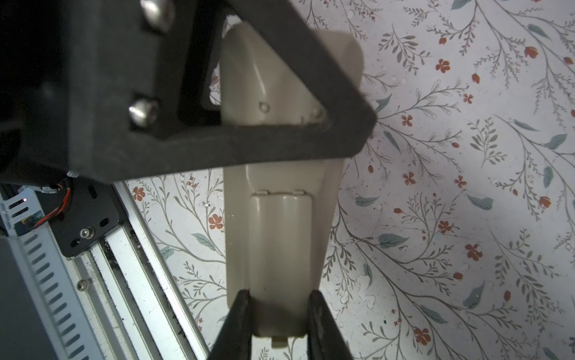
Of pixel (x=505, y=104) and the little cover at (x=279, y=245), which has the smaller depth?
The little cover at (x=279, y=245) is closer to the camera.
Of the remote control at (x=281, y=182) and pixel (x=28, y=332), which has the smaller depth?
The remote control at (x=281, y=182) is closer to the camera.
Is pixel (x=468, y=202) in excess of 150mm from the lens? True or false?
True
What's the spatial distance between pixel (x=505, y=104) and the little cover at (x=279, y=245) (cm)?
The distance is about 32.7cm.
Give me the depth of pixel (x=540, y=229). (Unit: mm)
It's 243mm away.
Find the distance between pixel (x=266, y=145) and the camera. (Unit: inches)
The depth is 2.7in.
